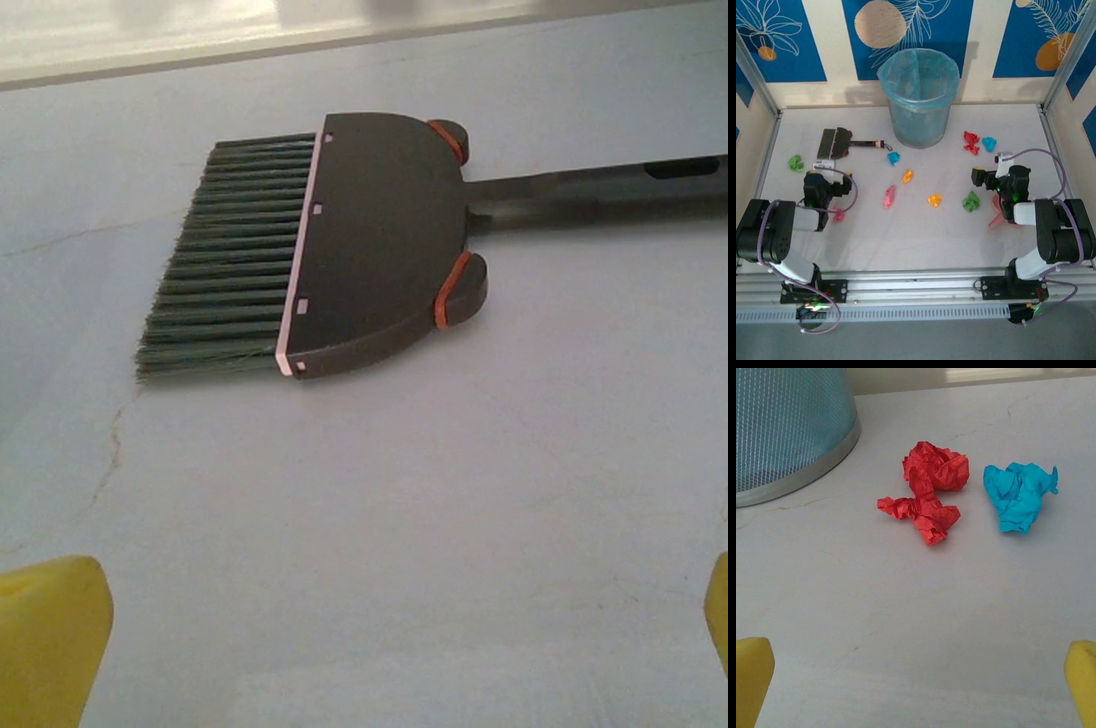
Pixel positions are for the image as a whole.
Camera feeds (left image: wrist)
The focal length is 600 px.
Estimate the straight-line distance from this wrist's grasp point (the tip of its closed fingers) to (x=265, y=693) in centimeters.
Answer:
7.2

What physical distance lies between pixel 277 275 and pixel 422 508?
0.105 meters

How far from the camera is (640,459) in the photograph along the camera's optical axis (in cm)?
16.7

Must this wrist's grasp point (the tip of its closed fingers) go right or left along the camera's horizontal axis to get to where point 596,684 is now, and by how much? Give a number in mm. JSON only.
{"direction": "right", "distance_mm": 47}

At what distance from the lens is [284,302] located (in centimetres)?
21.2

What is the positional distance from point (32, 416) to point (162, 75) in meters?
0.270

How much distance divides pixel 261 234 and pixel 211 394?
0.072m

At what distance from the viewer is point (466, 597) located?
150mm

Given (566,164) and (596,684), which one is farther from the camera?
(566,164)

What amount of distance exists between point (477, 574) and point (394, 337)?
7.7 cm

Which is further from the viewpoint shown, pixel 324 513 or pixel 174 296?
pixel 174 296

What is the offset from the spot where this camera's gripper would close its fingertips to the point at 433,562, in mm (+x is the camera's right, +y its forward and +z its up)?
(12, 64, -18)

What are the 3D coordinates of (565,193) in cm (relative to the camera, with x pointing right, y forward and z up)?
(7.5, 21.9, 6.4)

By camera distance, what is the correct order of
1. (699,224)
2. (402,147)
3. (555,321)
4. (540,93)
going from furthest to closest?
(540,93)
(402,147)
(699,224)
(555,321)

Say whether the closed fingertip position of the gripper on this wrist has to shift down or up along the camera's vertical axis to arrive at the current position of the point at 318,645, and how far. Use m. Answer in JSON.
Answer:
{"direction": "down", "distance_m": 0.035}

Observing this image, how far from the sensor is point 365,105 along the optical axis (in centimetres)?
32.7

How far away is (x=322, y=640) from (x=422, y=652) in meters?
0.025

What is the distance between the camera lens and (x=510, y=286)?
0.221m

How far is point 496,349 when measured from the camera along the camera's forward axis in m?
0.202

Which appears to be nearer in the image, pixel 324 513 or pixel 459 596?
pixel 459 596

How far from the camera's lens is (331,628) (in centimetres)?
15.0

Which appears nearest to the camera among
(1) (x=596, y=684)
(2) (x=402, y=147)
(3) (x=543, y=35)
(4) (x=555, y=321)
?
(1) (x=596, y=684)

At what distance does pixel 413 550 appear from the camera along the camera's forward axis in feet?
0.525

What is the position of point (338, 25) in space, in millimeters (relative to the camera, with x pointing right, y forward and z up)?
(-16, 387, 221)

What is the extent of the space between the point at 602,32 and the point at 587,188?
200 millimetres

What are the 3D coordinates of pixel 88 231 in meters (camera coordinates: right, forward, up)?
(-0.127, 0.282, 0.062)

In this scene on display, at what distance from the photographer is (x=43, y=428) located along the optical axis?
0.679 ft
